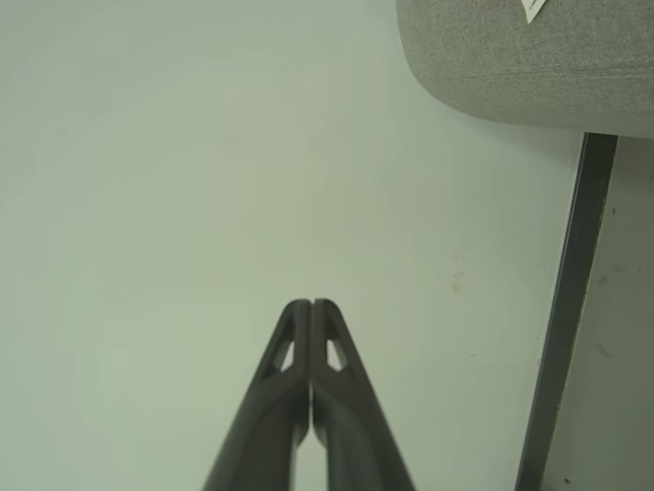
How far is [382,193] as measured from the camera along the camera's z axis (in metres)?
0.564

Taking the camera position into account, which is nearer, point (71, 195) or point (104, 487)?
point (71, 195)

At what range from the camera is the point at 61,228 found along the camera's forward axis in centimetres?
51.7

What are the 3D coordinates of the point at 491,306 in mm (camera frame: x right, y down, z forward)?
(240, 91, 646)

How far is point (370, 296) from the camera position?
24.08 inches

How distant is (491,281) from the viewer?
632mm

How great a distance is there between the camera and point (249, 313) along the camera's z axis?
593mm

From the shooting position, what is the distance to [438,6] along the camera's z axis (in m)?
0.313

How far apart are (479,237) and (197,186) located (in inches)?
14.62

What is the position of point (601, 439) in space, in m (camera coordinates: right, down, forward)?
(0.403, 0.285, 0.632)

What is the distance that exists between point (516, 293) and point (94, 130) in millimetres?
586

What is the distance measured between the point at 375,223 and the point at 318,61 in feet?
0.670

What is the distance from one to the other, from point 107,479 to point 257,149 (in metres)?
0.538

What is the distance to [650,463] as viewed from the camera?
1.800ft

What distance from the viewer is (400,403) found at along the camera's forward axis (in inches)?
26.86

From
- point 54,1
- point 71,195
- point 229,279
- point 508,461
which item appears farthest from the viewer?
point 508,461

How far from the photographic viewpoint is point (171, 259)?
1.809ft

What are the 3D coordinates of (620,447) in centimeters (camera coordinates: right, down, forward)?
(41.0, 28.2, 59.8)

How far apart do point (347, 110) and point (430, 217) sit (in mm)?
176

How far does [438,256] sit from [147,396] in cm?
44.8

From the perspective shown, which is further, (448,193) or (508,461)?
(508,461)

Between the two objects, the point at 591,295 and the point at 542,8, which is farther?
the point at 591,295

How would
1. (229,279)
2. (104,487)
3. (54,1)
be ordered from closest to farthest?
1. (54,1)
2. (229,279)
3. (104,487)
